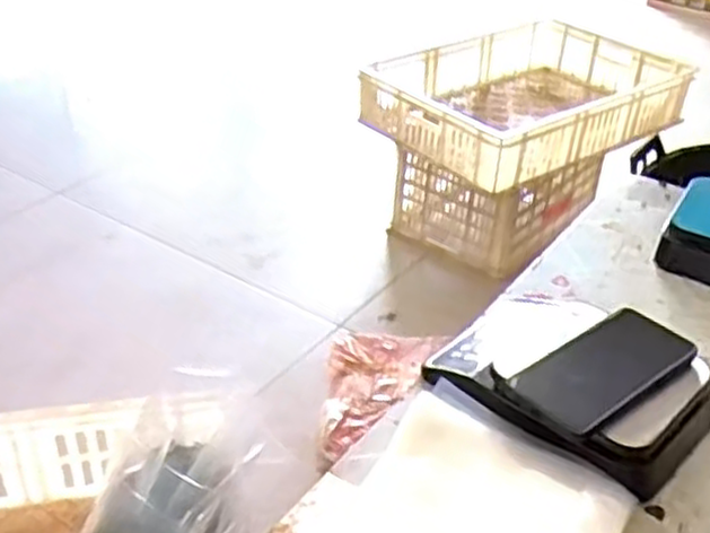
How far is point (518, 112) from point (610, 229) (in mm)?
885

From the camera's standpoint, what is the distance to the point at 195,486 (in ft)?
2.43

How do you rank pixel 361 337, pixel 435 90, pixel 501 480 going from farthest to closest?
pixel 435 90
pixel 361 337
pixel 501 480

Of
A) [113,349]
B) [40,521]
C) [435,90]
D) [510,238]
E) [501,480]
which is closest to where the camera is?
[501,480]

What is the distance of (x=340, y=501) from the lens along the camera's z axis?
620 millimetres

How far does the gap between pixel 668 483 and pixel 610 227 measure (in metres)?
0.40

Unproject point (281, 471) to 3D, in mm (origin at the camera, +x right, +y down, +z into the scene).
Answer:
(-63, 177, 717)

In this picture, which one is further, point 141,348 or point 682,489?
point 141,348

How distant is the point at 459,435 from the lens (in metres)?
0.65

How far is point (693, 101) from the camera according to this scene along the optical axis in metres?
2.17

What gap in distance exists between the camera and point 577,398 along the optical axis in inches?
25.57

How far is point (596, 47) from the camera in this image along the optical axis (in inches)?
72.76

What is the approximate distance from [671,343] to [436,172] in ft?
3.42

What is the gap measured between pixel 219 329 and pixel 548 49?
3.355 feet

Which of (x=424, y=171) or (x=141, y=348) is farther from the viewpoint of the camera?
(x=424, y=171)

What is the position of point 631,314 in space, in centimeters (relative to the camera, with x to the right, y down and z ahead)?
(24.9, 4.3, 74.5)

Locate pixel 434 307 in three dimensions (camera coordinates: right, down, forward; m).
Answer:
(0.149, 0.077, 1.558)

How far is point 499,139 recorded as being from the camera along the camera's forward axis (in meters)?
1.41

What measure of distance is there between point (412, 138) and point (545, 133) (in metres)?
0.27

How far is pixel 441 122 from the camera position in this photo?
1503mm

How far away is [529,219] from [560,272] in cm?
79.1

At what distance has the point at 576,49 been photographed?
189.3 centimetres

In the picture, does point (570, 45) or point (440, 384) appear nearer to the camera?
point (440, 384)
